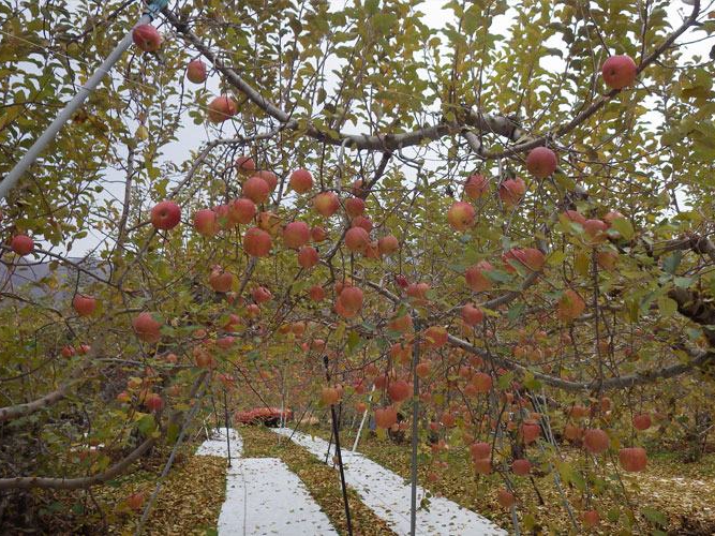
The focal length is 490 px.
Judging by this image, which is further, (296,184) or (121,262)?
(121,262)

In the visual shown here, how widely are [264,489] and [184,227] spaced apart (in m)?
5.26

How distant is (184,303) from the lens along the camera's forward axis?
240 centimetres

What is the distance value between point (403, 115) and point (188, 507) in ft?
22.2

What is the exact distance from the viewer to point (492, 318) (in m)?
3.37

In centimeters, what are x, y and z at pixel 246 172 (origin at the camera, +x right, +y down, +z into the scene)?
(-47, -41, 212)

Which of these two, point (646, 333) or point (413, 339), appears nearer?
point (413, 339)

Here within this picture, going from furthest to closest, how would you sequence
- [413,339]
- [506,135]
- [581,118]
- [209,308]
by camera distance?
[209,308] → [506,135] → [413,339] → [581,118]

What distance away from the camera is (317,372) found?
6640 millimetres

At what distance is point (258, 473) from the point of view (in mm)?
10140

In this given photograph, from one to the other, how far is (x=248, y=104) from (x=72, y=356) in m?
2.34

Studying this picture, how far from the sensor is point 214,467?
10359 mm

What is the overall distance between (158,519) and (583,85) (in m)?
6.79

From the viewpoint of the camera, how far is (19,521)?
5.23 metres

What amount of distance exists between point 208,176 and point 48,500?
4696mm

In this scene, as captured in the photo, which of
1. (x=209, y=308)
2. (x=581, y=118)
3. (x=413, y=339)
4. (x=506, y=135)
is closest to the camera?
(x=581, y=118)

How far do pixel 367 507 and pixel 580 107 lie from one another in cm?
671

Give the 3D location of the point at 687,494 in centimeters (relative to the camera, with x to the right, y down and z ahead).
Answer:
(526, 361, 736)

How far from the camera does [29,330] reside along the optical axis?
438 cm

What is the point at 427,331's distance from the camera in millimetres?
2122

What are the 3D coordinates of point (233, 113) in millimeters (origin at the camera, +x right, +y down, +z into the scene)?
(-556, -700, 2239)

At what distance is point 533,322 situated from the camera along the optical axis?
381cm

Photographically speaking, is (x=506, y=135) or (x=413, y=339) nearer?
(x=413, y=339)
